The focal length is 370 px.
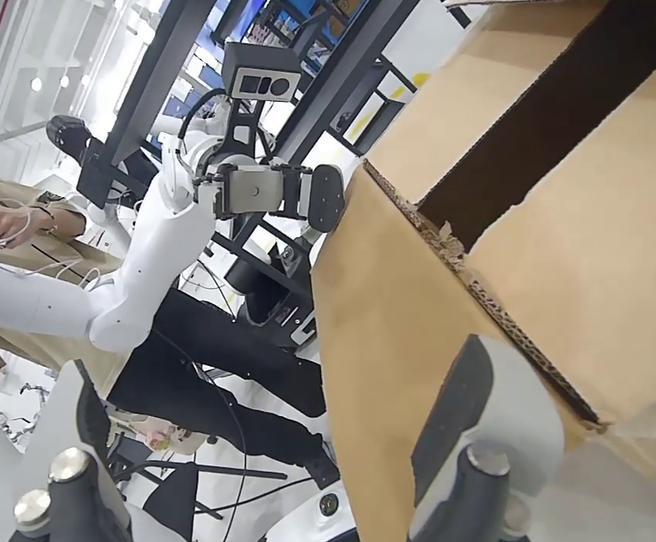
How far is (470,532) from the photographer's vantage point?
62 mm

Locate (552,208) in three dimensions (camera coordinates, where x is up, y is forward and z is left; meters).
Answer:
(0.025, 0.162, -0.091)

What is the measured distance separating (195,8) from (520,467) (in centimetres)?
92.7

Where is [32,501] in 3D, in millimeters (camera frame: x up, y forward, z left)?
(-46, 62, 59)

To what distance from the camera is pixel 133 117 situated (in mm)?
739

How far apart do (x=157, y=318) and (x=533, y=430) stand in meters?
0.932

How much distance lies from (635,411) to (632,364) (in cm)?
1.4

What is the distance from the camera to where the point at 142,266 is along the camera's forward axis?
513mm

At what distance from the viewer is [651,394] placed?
0.340 ft

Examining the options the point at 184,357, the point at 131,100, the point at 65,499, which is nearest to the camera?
the point at 65,499

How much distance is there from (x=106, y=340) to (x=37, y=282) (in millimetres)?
125

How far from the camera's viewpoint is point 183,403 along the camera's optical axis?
2.911 ft

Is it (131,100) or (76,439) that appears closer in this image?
(76,439)

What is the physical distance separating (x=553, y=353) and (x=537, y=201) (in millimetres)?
69

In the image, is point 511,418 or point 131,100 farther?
point 131,100

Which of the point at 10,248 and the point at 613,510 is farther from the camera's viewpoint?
the point at 10,248

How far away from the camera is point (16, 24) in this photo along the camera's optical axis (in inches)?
161.77

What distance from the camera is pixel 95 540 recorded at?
0.053 metres

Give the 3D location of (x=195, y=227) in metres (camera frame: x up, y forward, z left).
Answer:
(0.056, 0.505, 0.181)

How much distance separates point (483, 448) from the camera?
0.073m

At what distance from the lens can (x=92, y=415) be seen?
0.086 meters

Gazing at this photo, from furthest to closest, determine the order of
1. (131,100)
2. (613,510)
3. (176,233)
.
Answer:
(131,100) → (176,233) → (613,510)

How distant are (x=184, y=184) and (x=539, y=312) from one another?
0.421 meters
